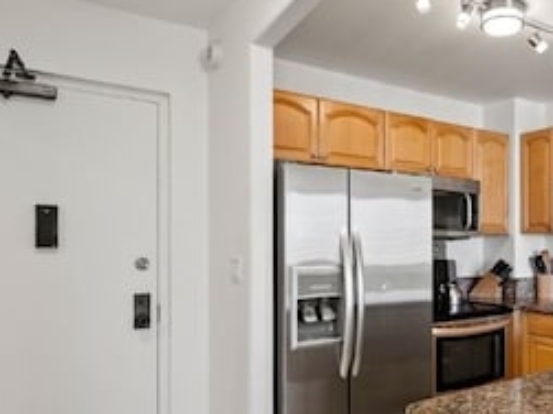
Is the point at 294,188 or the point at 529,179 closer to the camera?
the point at 294,188

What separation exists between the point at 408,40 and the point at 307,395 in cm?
186

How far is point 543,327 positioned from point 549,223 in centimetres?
75

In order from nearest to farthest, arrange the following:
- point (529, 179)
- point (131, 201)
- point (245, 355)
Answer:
point (245, 355), point (131, 201), point (529, 179)

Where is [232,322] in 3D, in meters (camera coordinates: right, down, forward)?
(-0.17, 0.54, 2.62)

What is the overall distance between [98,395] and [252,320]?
0.89m

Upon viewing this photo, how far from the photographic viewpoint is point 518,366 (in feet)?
10.3

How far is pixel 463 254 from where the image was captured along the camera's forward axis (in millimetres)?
3754

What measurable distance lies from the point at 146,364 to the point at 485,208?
7.47 ft

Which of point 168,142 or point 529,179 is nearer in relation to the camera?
point 168,142

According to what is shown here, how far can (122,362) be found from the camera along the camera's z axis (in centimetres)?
282

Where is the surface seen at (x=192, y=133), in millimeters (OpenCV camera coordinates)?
(-364, -361, 2971)

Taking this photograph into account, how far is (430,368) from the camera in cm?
275

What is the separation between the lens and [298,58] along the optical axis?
130 inches

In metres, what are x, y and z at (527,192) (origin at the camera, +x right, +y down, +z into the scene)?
(1.78, -0.11, 3.53)

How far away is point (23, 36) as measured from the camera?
2733mm

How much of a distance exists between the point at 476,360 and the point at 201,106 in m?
2.06

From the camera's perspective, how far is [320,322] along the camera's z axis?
2.52 meters

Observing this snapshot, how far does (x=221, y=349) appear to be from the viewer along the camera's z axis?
275 cm

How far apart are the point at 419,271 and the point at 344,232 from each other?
0.50 meters

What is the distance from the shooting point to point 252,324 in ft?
7.84

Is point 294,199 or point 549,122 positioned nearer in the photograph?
point 294,199

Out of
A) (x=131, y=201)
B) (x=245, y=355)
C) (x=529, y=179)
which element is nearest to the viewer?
(x=245, y=355)
